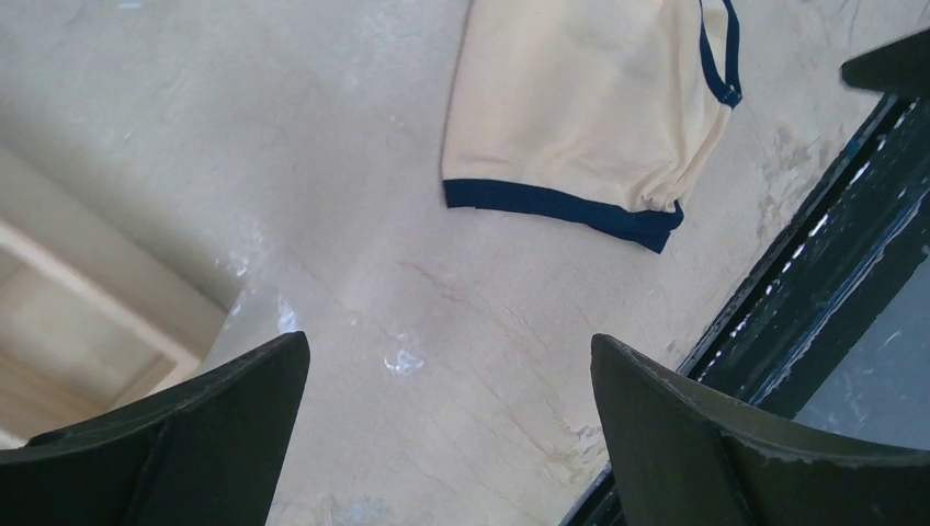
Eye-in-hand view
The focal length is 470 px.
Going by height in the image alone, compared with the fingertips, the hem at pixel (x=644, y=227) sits higher.
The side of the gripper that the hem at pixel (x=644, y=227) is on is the right.
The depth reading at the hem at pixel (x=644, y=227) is 0.294 m.
